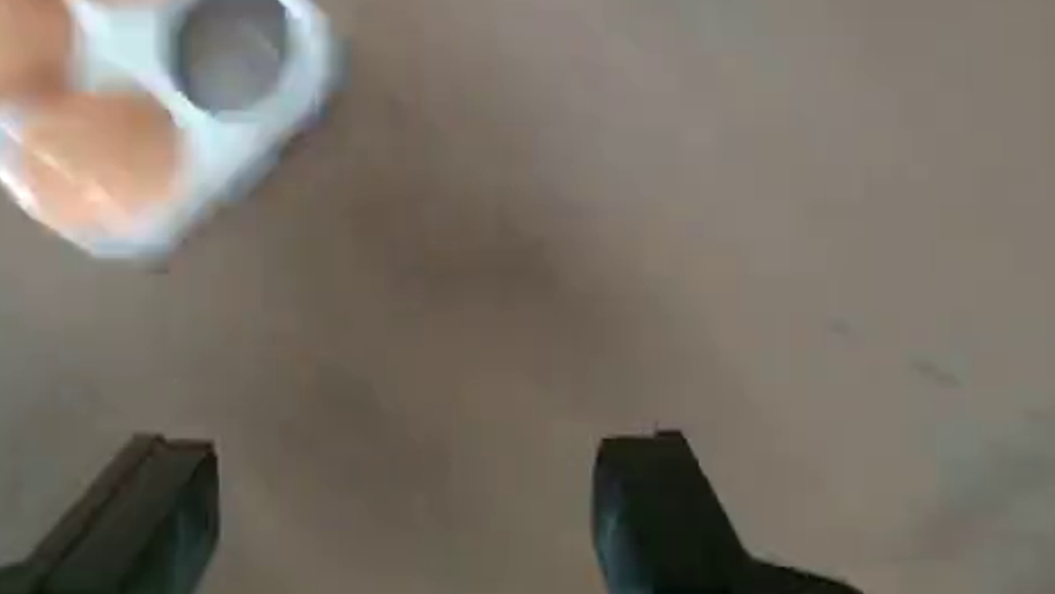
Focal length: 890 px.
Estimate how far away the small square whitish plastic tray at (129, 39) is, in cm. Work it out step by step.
Actual span ≈ 7.5 cm
Edges: (79, 38), (332, 35)
Span in pixels = √((332 - 79)² + (38 - 35)²) = 253 px
Distance from the camera = focal length × actual span / span in pixels = 890 × 7.5 / 253 = 26.4 cm
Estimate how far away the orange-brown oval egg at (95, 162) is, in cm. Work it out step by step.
Actual span ≈ 4.4 cm
Edges: (19, 162), (181, 162)
Span in pixels = 181 - 19 = 162 px
Distance from the camera = focal length × actual span / span in pixels = 890 × 4.4 / 162 = 24.2 cm
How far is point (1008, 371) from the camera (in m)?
0.293
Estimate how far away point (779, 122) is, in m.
0.283
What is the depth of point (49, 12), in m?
0.248
